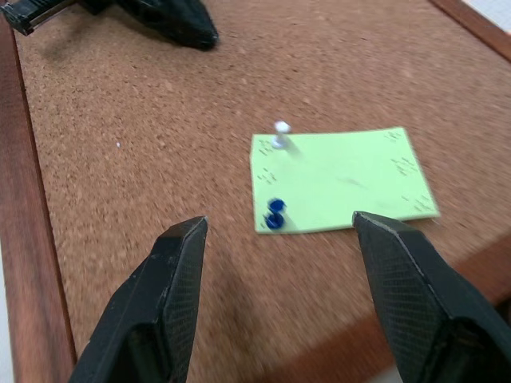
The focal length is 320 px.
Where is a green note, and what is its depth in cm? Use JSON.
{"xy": [327, 175], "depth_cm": 14.3}
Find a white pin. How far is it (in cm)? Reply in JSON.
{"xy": [279, 141], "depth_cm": 14.8}
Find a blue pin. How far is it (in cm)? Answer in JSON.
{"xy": [274, 219], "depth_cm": 12.8}
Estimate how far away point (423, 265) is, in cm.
7.0
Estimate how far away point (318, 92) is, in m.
0.17
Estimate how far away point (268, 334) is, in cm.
11.0
